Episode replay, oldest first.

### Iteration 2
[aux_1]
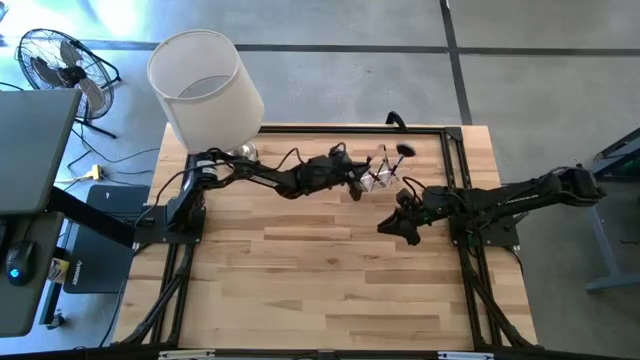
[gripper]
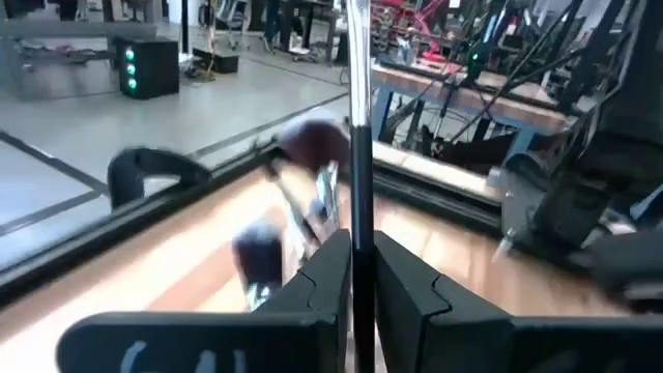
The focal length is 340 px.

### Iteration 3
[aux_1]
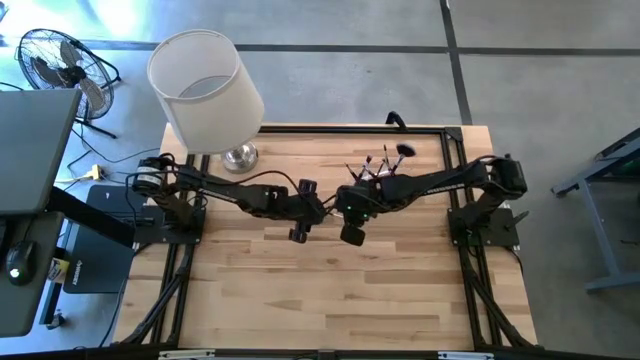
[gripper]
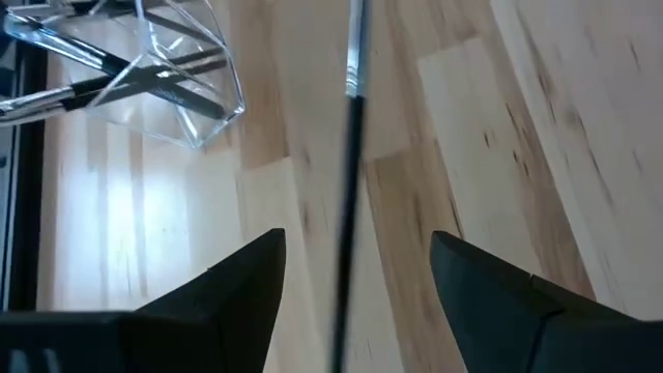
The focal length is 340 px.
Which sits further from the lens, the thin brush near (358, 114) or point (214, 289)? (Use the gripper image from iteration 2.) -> Point (214, 289).
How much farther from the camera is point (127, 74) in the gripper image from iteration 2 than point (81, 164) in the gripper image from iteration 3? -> 2513 mm.
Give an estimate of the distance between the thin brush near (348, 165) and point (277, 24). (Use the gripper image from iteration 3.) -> 121 mm.
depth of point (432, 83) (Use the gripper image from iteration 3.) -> 182 mm.
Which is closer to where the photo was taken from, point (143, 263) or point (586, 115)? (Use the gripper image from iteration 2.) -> Point (143, 263).
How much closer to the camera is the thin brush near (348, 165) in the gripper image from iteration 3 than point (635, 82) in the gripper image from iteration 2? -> 78 mm.
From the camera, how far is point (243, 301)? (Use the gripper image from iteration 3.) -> 68 mm.
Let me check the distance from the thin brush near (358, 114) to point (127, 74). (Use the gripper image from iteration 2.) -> 3379 mm.
